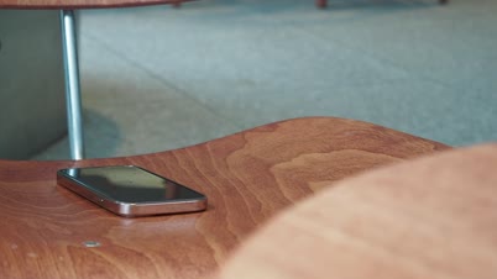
camera range to the black smartphone at 131,190 (metres): 1.47
viewer distance to the chrome pole at 72,84 (metres): 1.74
the surface at 132,174 camera depth (metres): 1.52
distance camera to the surface at 301,130 (metres): 1.61
the surface at 165,201 camera range (metres): 1.44
distance from camera to the surface at 254,266 (metres): 0.93
Euclidean the chrome pole at 72,84–the black smartphone at 131,190 (metres): 0.30
